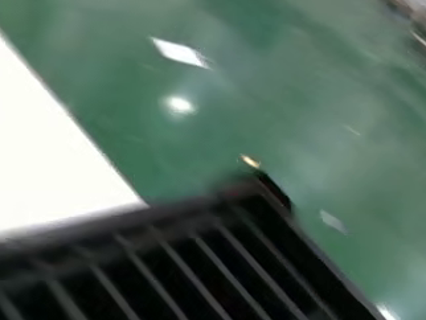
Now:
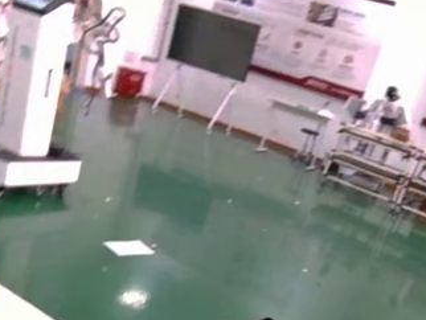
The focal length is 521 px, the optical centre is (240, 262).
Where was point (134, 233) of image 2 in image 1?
[188, 38]
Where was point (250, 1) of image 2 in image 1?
out of view
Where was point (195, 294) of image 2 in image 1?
[231, 120]
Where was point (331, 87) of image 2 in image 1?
out of view
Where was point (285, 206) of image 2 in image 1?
[355, 54]
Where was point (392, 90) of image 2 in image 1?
out of view
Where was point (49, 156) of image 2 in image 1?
out of view
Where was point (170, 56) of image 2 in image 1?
out of view
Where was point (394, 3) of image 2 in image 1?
out of view
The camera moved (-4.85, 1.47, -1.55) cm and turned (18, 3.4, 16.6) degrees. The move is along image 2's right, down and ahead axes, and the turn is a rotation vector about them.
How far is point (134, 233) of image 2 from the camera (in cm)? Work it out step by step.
Match in image 1: (188, 38)
Lens distortion: small
With the camera's turn undone = (188, 38) rotated by (-18, -3.4, -16.6) degrees = (126, 237)
Shift in x = 126 − 134 = -8 px, too small to triangulate
Depth by eye ≈ 315.7 cm
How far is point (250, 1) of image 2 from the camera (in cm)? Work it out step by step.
Match in image 1: out of view, so can't triangulate
Depth by eye ≈ 682.2 cm
